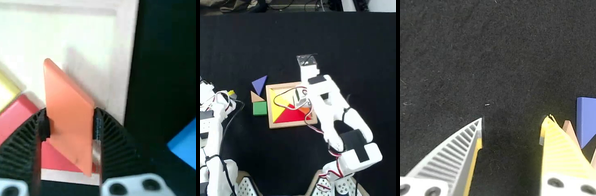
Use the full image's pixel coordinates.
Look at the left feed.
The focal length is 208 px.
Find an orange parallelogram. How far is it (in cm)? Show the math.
Position in the image: (70, 115)
Edge pixels: (49, 118), (93, 116)
Apparent size = sqrt((93 - 49)^2 + (118 - 116)^2) = 44 px
Actual size ≈ 2.7 cm
Distance = focal length * actual size / apparent size = 208 * 2.7 / 44 = 12.8 cm
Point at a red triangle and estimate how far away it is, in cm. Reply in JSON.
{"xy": [0, 137], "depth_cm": 14.6}
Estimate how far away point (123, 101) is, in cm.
12.9
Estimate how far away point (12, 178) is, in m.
0.082
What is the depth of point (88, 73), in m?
0.129
